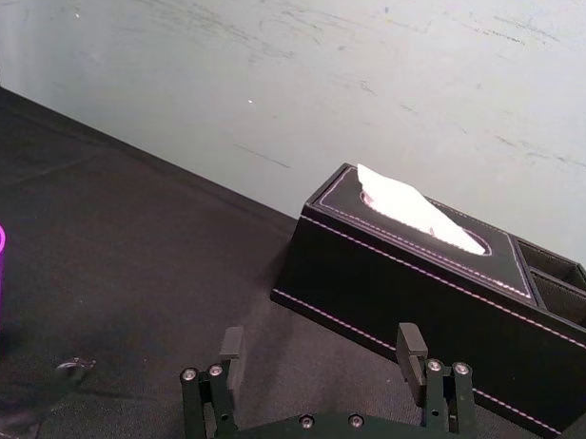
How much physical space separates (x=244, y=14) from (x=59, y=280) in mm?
541

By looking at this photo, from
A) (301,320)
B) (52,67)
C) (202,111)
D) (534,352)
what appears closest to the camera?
(534,352)

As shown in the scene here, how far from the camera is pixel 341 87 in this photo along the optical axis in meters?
0.619

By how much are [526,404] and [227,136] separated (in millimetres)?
622

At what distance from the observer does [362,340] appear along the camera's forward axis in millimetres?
297

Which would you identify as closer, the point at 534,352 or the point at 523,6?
the point at 534,352

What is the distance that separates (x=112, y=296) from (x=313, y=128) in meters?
0.478

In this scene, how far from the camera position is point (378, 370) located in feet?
0.928

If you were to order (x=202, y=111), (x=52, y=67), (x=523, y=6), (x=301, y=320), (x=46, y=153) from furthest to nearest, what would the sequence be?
1. (x=52, y=67)
2. (x=202, y=111)
3. (x=523, y=6)
4. (x=46, y=153)
5. (x=301, y=320)

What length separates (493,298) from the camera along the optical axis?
0.245 m

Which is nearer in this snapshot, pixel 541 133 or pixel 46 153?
pixel 46 153

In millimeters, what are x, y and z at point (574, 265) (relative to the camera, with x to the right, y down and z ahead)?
(253, 42, 331)

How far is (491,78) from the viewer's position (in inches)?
21.27

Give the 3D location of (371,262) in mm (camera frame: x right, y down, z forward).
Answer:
(56, 31, 268)

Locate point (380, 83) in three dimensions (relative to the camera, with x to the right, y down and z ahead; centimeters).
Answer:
(14.0, -21.7, 59.5)

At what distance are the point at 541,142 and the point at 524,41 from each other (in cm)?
14.5

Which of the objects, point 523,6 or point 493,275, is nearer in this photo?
point 493,275

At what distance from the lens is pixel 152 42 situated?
0.708 m

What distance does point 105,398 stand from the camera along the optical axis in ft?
0.674

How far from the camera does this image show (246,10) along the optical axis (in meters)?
0.629

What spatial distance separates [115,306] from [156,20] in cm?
61.9

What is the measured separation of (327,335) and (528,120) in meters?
0.468

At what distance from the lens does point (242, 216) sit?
1.361ft
